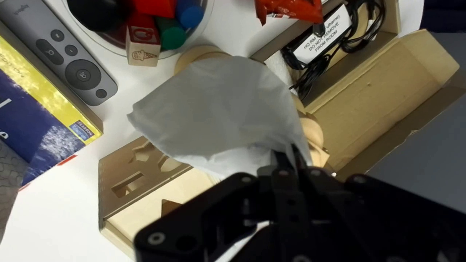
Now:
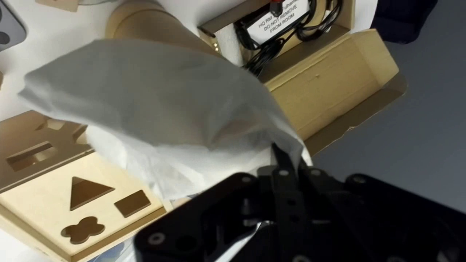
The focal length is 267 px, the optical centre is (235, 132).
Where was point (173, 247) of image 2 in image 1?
on the gripper
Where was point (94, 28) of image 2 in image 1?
[166, 74]
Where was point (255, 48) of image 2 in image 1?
[303, 67]
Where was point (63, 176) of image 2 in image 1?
[155, 199]
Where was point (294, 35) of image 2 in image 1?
[339, 50]
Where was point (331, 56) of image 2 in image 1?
[381, 63]
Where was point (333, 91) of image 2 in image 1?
[388, 97]
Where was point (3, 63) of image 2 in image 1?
[102, 113]
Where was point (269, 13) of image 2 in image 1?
[312, 34]
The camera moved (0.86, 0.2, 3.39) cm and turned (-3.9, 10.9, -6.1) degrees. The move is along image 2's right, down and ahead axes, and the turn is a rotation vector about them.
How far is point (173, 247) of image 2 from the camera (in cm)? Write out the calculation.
Same point in image 1: it moves with the camera, so can't triangulate
Depth by eye ≈ 8.4 cm
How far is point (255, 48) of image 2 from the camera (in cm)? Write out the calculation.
Same point in image 1: (303, 67)
Lens distortion: small
With the camera's turn undone = (303, 67) rotated by (3.9, -10.9, 6.1) degrees = (259, 55)
Shift in y = 55 - 48 = 7 px, too small to triangulate
Depth by eye ≈ 40.4 cm
